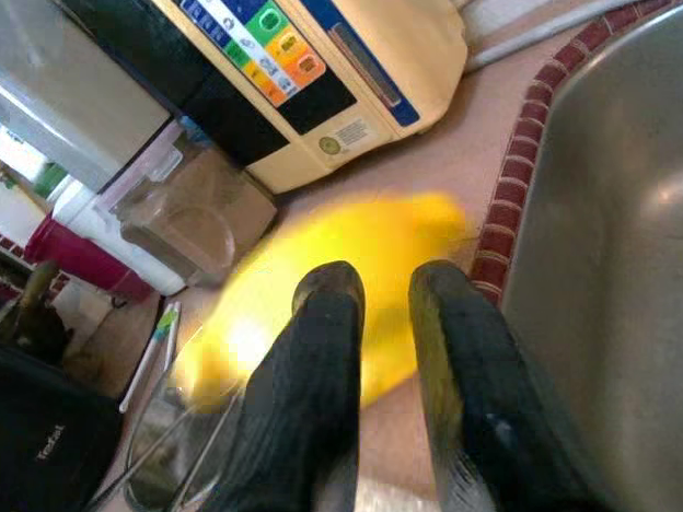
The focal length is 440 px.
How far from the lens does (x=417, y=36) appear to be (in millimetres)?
309

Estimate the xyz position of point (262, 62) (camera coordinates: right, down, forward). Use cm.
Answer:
(-6.0, -14.6, 32.9)

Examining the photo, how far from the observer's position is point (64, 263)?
602 mm

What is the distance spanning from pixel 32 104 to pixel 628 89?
0.460 meters

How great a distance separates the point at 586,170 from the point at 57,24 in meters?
0.447

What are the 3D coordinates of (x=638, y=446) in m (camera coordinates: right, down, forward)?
(0.181, 0.116, 0.266)

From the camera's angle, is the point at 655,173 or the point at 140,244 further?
the point at 140,244

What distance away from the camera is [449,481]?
66 mm

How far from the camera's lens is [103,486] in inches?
14.36

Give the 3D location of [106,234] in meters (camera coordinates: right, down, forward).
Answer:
(-0.266, -0.024, 0.492)

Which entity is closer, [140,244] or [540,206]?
[540,206]

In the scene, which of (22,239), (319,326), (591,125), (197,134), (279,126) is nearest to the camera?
(319,326)

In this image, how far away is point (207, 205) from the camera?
1.350ft

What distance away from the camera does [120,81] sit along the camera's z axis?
40.1 centimetres

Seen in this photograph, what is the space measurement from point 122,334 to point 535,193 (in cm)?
56.5

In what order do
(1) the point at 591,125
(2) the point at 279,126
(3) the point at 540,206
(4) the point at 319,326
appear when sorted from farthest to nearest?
(2) the point at 279,126 > (1) the point at 591,125 > (3) the point at 540,206 > (4) the point at 319,326

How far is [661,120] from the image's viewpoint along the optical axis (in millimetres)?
309

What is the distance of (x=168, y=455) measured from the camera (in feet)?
0.925

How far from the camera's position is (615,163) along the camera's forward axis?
31.9 cm

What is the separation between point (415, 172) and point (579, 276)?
0.137m

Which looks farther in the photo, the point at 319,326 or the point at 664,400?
the point at 664,400

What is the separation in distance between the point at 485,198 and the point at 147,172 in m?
0.288

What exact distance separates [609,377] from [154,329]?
1.508 feet
